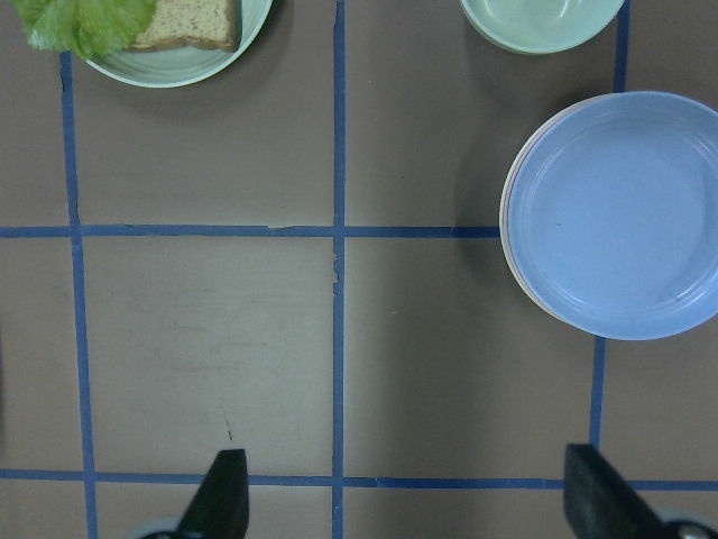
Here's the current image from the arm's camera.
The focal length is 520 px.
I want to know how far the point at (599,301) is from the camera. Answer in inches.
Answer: It's 18.1 inches away.
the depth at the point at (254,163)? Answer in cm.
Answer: Estimated at 46.7 centimeters.
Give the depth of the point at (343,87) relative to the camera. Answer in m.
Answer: Maybe 0.457 meters.
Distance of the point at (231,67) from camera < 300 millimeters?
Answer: no
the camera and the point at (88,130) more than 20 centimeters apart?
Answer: yes
